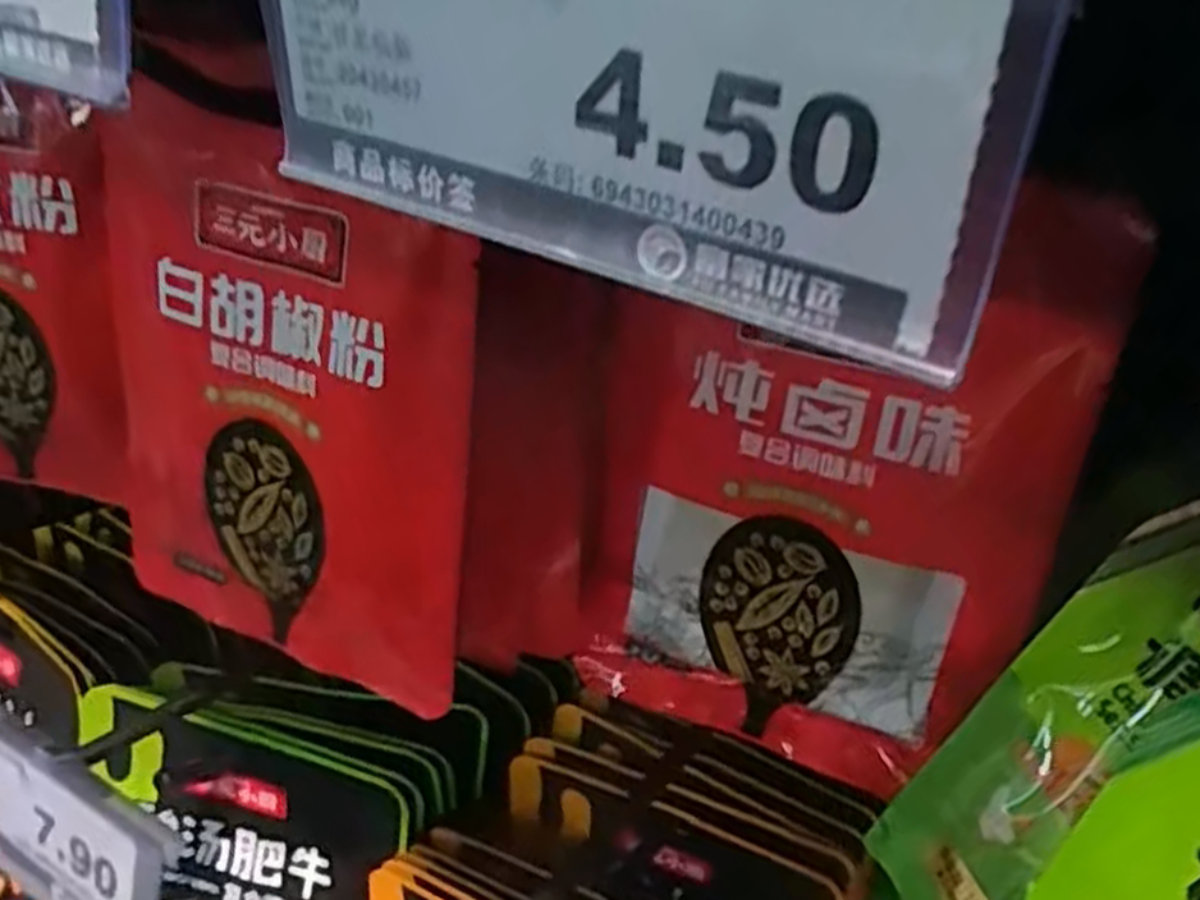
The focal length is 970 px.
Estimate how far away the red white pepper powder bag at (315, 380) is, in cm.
26.4
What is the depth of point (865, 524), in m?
0.243
